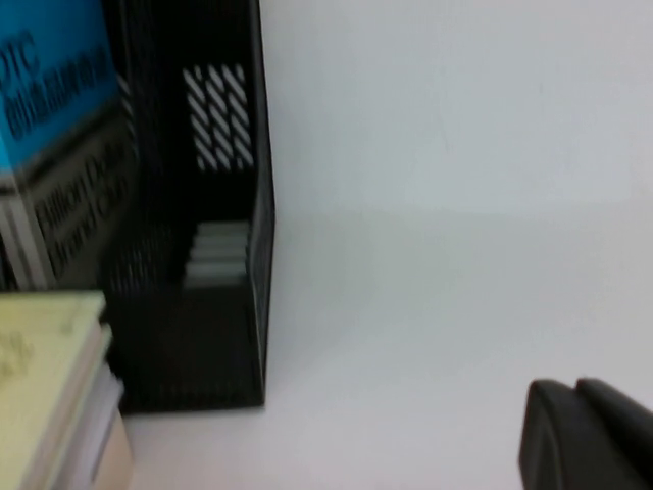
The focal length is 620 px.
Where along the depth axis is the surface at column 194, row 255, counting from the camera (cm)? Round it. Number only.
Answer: 54
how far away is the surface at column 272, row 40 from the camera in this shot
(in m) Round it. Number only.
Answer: 0.52
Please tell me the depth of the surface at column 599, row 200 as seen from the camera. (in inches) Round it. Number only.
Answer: 23
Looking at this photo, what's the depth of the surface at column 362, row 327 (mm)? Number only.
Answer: 446
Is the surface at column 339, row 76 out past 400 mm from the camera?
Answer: yes
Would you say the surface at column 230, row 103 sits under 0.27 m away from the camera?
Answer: no
